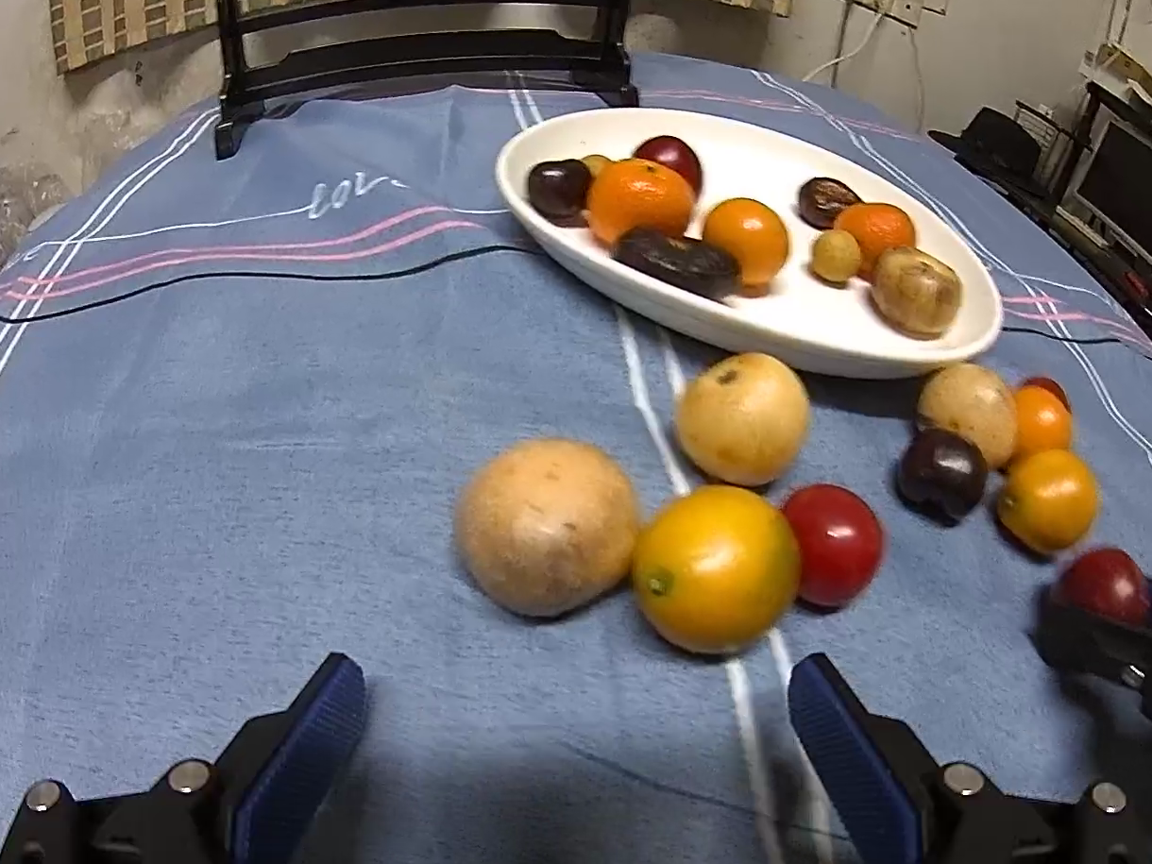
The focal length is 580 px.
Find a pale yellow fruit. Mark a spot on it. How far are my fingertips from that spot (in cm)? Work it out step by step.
Where the fingertips would meet: at (572, 649), depth ≈ 13.1 cm
Pale yellow fruit: at (742, 419), depth ≈ 14.9 cm
Ahead = object depth - fingertip depth = 14.9 - 13.1 = 1.8 cm
Right of the fingertips ≈ 4.5 cm
Down from the fingertips ≈ -5.5 cm
Total distance = √(ahead² + right² + down²) = √(1.8² + 4.5² + (-5.5)²) = 7.3 cm
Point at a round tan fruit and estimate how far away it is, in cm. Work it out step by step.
Pixel: (547, 528)
Edge pixels: (468, 574), (628, 478)
Size in pixels = √((628 - 468)² + (574 - 478)²) = 187 px
Real size ≈ 4.3 cm
Depth = focal length · real size / size in pixels = 580 · 4.3 / 187 = 13.3 cm
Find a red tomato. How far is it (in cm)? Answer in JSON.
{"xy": [835, 547], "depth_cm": 13.1}
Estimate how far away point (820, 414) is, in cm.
19.1
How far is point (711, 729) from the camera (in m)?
0.12
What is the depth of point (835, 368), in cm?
18.1
